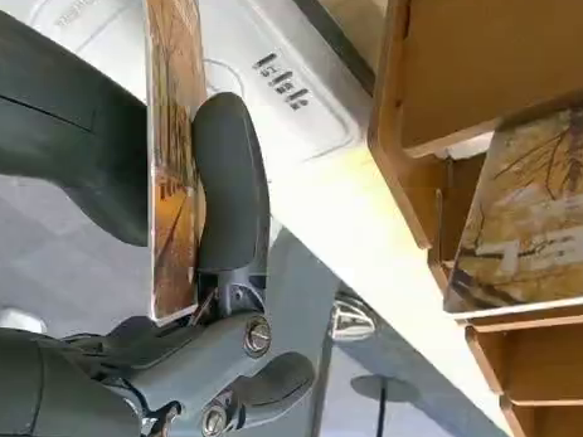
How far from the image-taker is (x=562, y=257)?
0.329 ft

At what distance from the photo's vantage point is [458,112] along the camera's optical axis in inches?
5.49

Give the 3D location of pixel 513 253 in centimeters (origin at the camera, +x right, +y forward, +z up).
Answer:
(3.7, 10.0, -0.6)

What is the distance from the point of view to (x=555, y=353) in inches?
6.71

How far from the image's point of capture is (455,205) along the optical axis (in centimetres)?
15.8

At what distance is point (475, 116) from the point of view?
0.136 meters

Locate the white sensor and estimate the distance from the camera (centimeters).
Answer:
(110, 0), 17.0 centimeters

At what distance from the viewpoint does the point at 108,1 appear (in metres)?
0.170

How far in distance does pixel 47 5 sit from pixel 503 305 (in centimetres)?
16.2

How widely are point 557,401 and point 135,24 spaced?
0.169 meters

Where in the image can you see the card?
[171,139]

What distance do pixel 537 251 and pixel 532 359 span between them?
0.086 m

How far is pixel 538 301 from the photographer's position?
10.0 cm

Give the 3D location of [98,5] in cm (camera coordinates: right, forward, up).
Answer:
(-6.3, 17.1, 7.0)

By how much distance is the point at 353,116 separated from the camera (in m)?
0.182

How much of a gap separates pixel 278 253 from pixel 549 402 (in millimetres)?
1342
